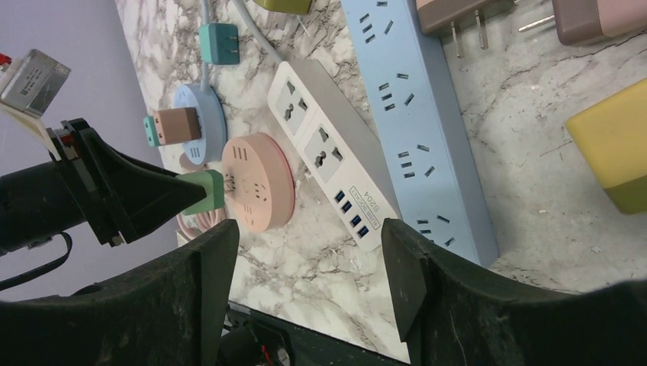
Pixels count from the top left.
Operator: With +z pointing forward from the camera, does the yellow plug near [607, 129] have the greater z coordinate compared with the green two-prong plug near [207, 178]?
Robot: no
Operator: If depth is the z coordinate along the optical axis, pointing away from the lens, is the depth of the green two-prong plug near [207, 178] higher than that of the yellow plug near [607, 129]?
Robot: yes
Operator: In image pixel coordinates, with x growing rightward, does the pink round socket near [257, 173] have a larger x value than the yellow plug near [607, 129]?
Robot: no
Operator: To widen the gap between the yellow plug near [607, 129] and the round blue socket near [203, 150], which way in the picture should the yellow plug near [607, 129] be slid, left or right?
Robot: right
Operator: Say someone nudges the round blue socket near [203, 150] straight away from the middle of the picture. Would it slide right or left?
Robot: left
Operator: In the camera's view, shifting the gripper which way, right or left, would widen the sideways gap to the green two-prong plug near [207, 178]?
Robot: right
